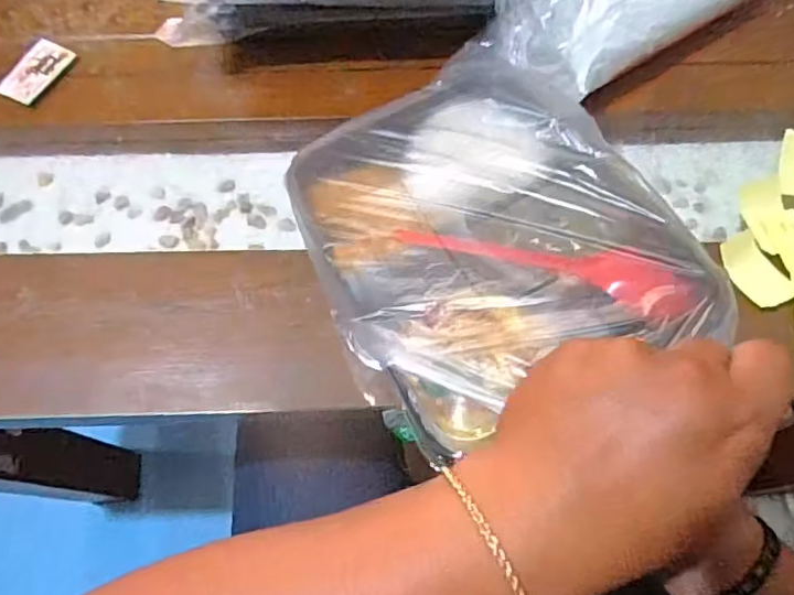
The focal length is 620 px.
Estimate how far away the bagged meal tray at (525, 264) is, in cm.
34.9
